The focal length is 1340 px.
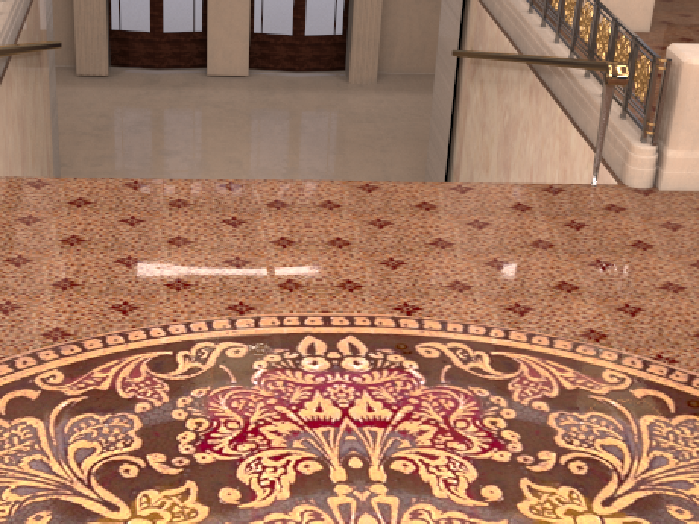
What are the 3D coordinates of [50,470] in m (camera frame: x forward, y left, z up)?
(5.20, 1.18, -0.82)

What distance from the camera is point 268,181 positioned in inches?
321

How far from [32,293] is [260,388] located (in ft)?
4.66

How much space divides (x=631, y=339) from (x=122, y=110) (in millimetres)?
13014

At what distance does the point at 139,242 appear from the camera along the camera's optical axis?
284 inches

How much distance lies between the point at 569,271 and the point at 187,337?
2.16 metres

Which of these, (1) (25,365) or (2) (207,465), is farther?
(1) (25,365)

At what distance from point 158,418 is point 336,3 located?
15205 millimetres

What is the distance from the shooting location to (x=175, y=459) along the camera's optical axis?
533 centimetres

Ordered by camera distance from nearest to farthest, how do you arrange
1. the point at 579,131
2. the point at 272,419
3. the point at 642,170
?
the point at 272,419, the point at 642,170, the point at 579,131

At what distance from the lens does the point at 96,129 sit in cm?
1770

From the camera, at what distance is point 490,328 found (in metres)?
6.55

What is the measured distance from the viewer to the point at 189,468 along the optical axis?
5269mm

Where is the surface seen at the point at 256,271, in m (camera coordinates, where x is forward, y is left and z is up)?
(6.97, 0.49, -0.05)

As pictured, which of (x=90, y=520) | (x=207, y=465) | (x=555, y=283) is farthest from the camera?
(x=555, y=283)

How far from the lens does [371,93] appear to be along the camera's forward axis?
19770mm

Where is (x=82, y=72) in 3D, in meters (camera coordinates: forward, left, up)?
(19.65, 3.89, 2.75)

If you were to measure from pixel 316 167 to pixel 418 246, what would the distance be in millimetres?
9594

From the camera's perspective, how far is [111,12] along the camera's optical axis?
19.8 meters

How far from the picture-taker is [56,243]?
7142mm

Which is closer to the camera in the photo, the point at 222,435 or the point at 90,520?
the point at 90,520

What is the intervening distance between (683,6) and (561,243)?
599 cm

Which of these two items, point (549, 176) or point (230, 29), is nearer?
point (549, 176)
